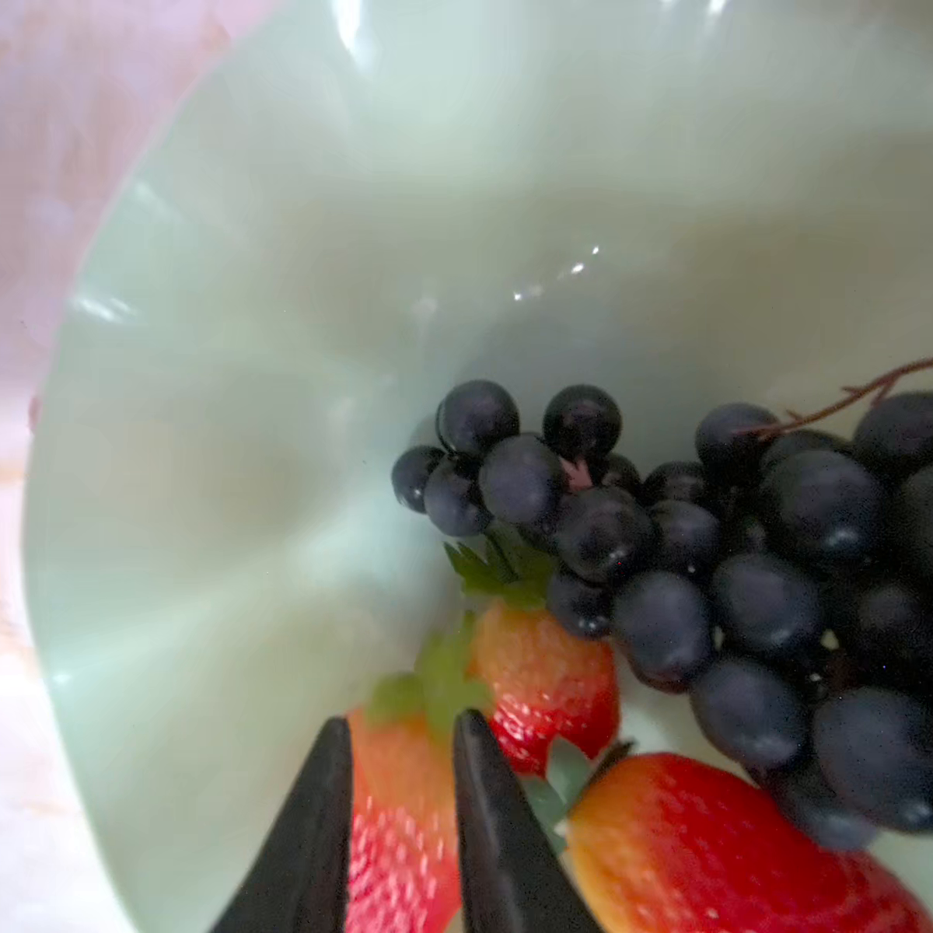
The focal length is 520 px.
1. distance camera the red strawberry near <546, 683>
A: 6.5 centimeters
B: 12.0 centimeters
B
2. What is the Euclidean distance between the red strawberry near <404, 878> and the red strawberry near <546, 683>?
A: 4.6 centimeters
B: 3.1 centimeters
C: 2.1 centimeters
A
